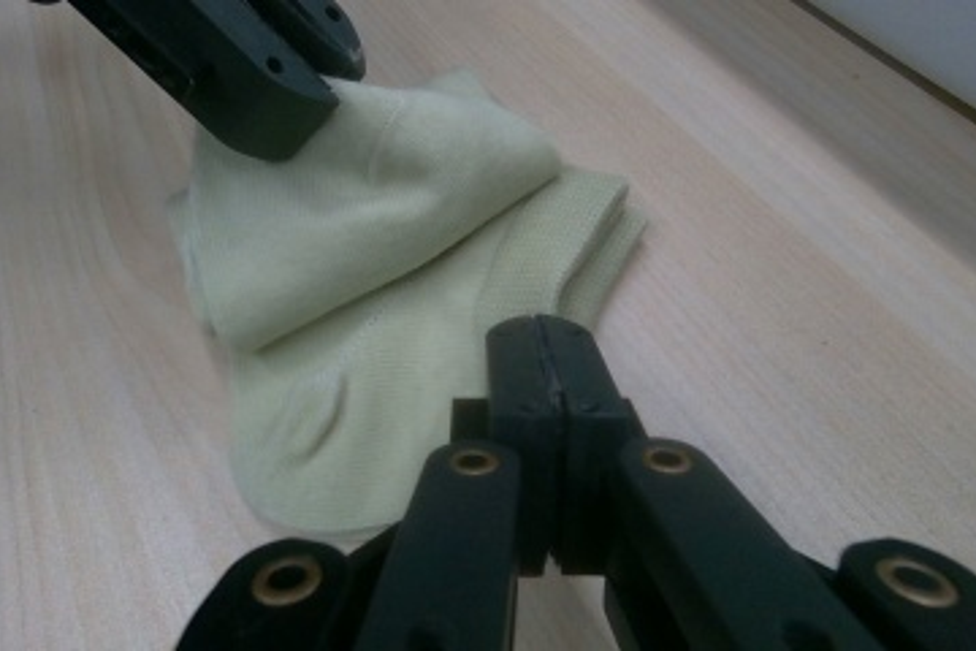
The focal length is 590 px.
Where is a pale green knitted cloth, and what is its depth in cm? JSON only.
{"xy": [370, 248], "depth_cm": 12.3}
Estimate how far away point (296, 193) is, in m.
0.123
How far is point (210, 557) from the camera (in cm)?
11.6
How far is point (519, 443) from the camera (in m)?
0.070
